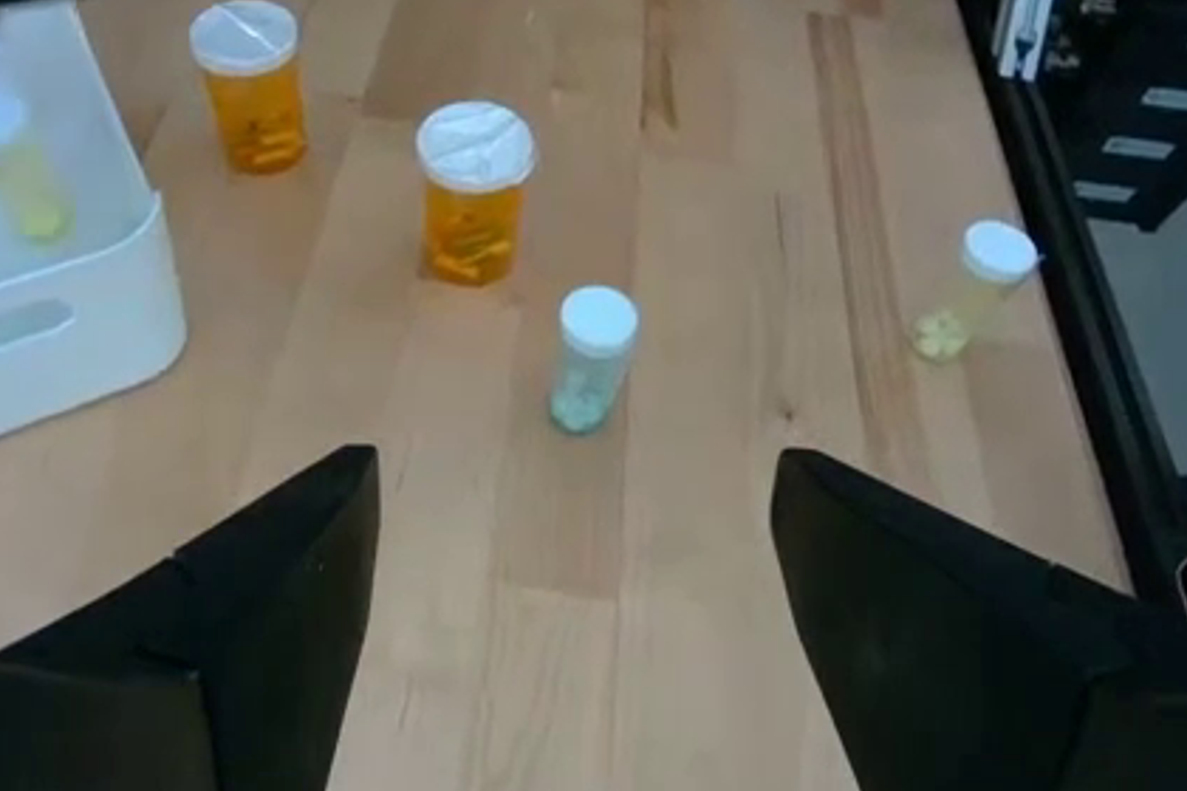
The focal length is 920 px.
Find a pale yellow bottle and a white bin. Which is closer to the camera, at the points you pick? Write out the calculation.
Pale yellow bottle: at (1001, 255), depth: about 34.3 cm
White bin: at (21, 331), depth: about 30.3 cm
Depths: 30.3 < 34.3
Closer: white bin
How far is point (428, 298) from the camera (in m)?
0.394
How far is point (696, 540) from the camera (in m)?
0.334
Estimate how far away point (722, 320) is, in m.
0.395
